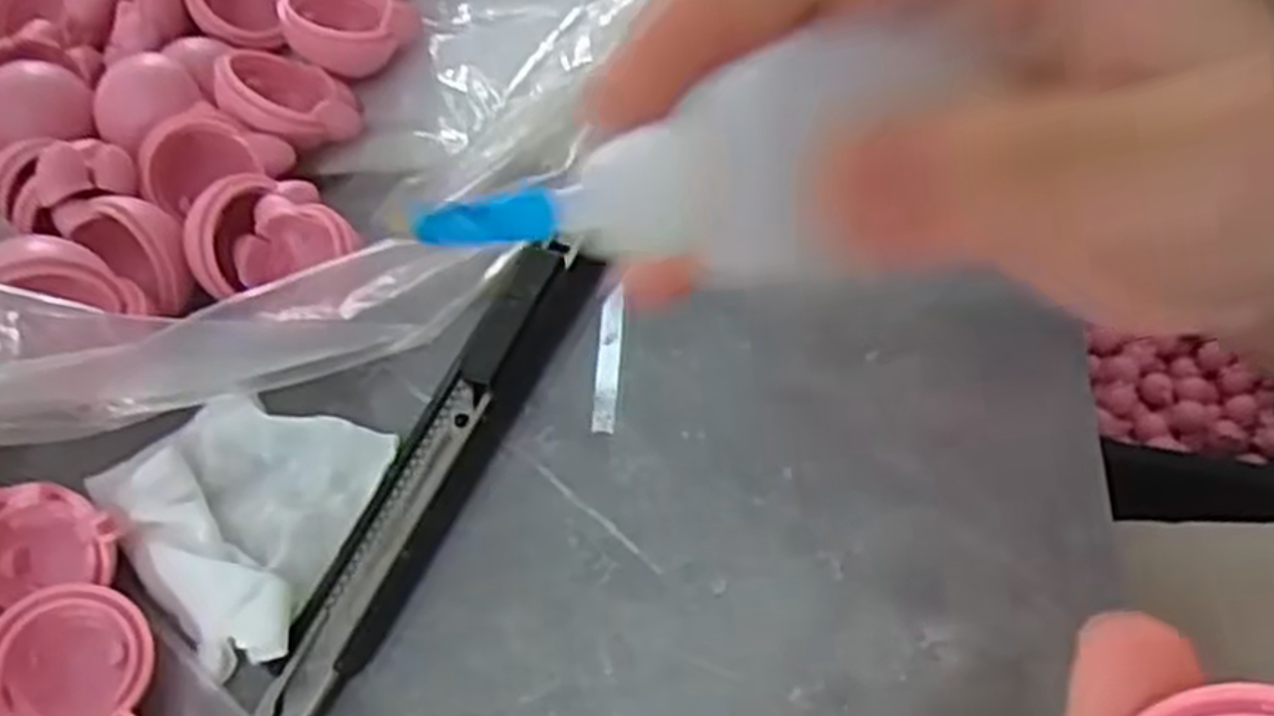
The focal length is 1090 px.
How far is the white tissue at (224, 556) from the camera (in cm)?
21.9
